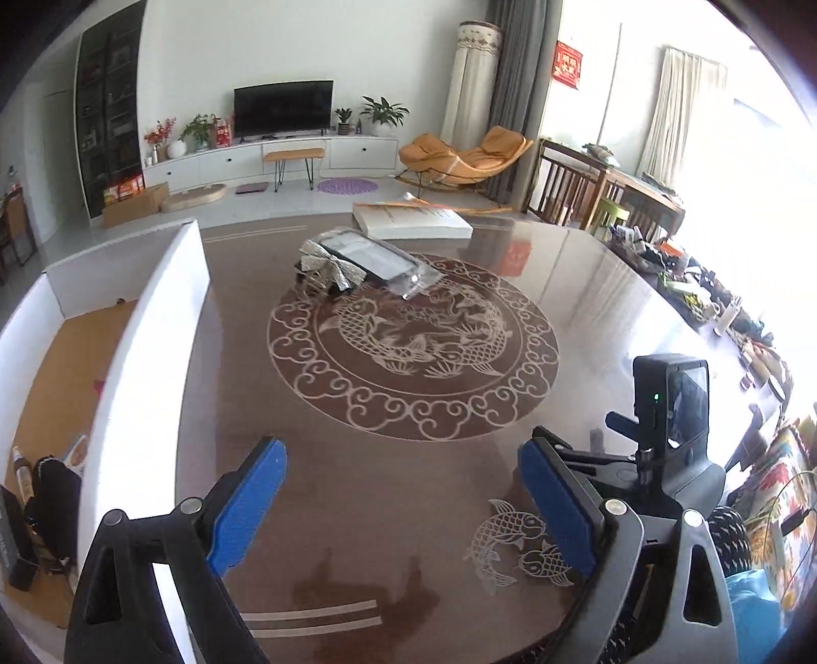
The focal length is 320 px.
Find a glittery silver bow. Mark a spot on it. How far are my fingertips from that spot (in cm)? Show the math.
Where the fingertips would meet: at (399, 436), depth ≈ 13.1 cm
Glittery silver bow: at (327, 270), depth ≈ 35.9 cm
Ahead = object depth - fingertip depth = 35.9 - 13.1 = 22.8 cm
Right of the fingertips ≈ -8.6 cm
Down from the fingertips ≈ -13.4 cm
Total distance = sqrt(ahead^2 + right^2 + down^2) = sqrt(22.8^2 + (-8.6)^2 + (-13.4)^2) = 27.8 cm
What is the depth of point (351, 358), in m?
0.32
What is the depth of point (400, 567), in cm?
18.7
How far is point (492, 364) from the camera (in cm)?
34.1
